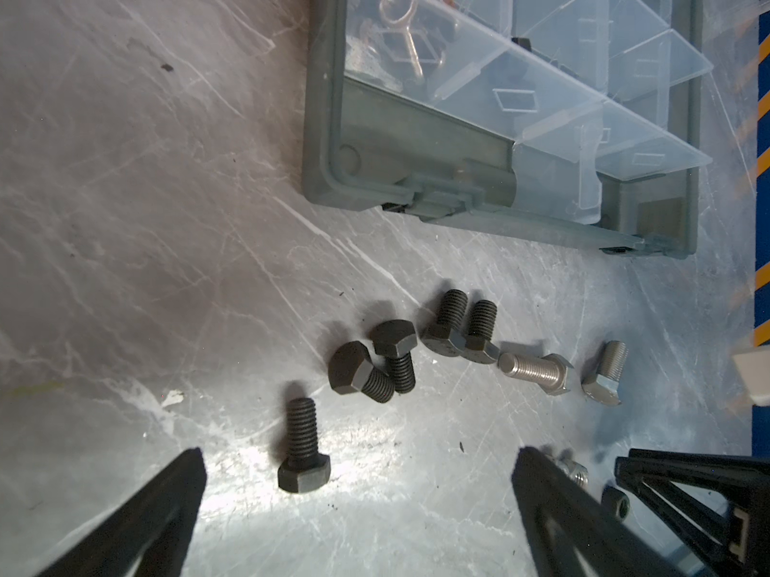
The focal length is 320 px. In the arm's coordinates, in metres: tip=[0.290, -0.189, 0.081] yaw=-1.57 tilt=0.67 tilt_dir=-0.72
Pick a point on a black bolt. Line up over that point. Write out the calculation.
Black bolt: at (303, 473)
Going straight down, the gripper lands at: (297, 406)
Error right in the image ≈ 0.000 m
Error up in the image ≈ -0.024 m
Image right, in the arm's axes = (cos(yaw), sin(yaw)) = (cos(-1.57), sin(-1.57)) = (0.001, -1.000)
Image up, in the arm's axes = (-sin(yaw), cos(yaw)) = (1.000, 0.001)
Move = error right × image right + error up × image up = 0.000 × (0.001, -1.000) + (-0.024) × (1.000, 0.001) = (-0.024, 0.000) m
New position = tip + move = (0.290, -0.189) + (-0.024, 0.000) = (0.266, -0.189) m
Length of the move = √((-0.024)² + 0.000²) = 0.024 m
Lined up before the move (within 0.02 m)? 0.024 ≥ 0.02, so no
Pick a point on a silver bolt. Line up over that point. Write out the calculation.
Silver bolt: at (601, 383)
Going straight down, the gripper lands at: (297, 406)
Error right in the image ≈ 0.238 m
Error up in the image ≈ -0.019 m, after correcting for the viewing angle (in raw pixels, the point is above the landing spot)
Image right, in the arm's axes = (cos(yaw), sin(yaw)) = (cos(-1.57), sin(-1.57)) = (0.001, -1.000)
Image up, in the arm's axes = (-sin(yaw), cos(yaw)) = (1.000, 0.001)
Move = error right × image right + error up × image up = 0.238 × (0.001, -1.000) + (-0.019) × (1.000, 0.001) = (-0.019, -0.238) m
New position = tip + move = (0.290, -0.189) + (-0.019, -0.238) = (0.271, -0.427) m
Length of the move = √((-0.019)² + (-0.238)²) = 0.239 m
Lined up before the move (within 0.02 m)? 0.239 ≥ 0.02, so no
